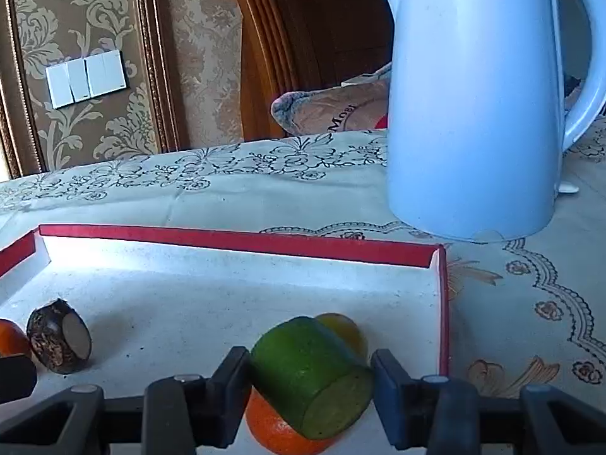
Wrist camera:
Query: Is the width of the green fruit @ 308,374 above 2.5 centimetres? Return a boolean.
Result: true
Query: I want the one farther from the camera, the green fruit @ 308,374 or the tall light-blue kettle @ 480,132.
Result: the tall light-blue kettle
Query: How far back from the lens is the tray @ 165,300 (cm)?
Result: about 29.9 centimetres
